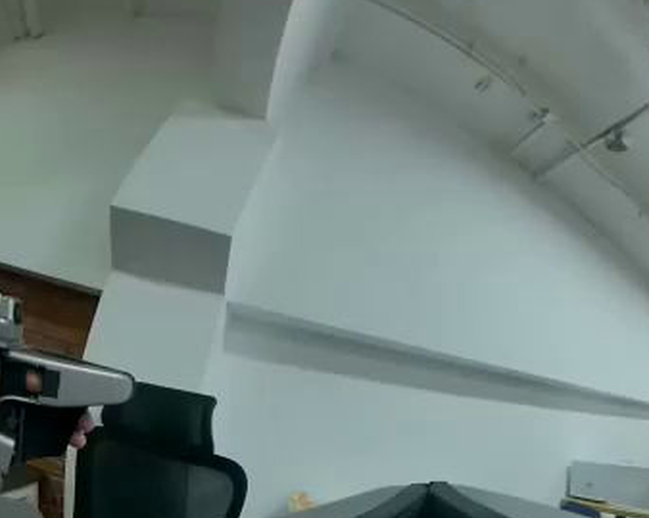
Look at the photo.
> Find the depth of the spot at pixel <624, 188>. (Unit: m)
1.498 metres
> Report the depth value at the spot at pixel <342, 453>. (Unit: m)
0.976 metres
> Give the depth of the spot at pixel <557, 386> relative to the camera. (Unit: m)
1.292 metres
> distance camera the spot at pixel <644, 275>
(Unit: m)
2.050 metres
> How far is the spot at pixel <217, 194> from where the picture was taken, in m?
0.977 metres
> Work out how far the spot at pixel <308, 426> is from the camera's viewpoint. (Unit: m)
1.005 metres
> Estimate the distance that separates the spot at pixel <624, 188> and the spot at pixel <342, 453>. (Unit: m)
2.635 metres
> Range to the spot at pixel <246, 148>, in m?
1.085 metres
